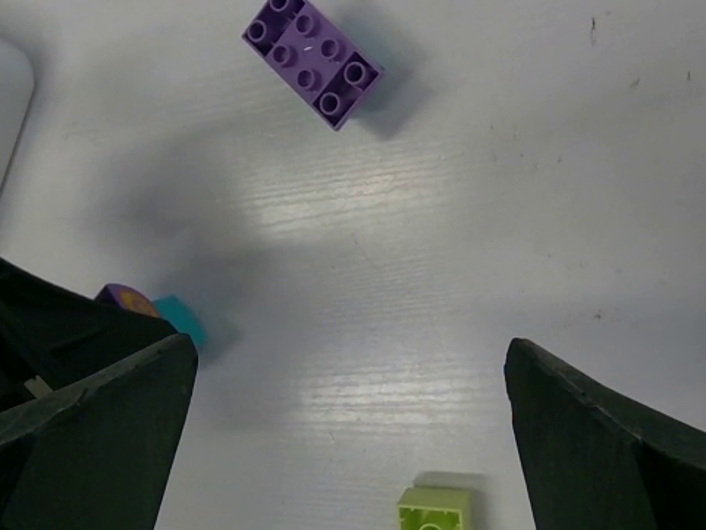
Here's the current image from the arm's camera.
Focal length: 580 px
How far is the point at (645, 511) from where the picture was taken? About 7.1 centimeters.
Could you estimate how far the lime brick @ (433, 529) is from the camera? That's 27.2 centimeters.
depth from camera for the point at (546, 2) Close to 24.7 centimeters.
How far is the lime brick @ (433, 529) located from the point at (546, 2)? Around 24.5 centimeters.
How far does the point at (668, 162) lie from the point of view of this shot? Depth: 23.5 centimeters.
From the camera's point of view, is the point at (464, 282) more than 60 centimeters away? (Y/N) N.
